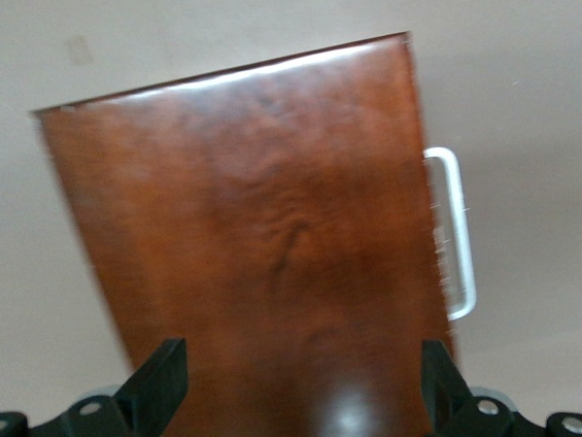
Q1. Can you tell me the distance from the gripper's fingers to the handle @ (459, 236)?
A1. 399 mm

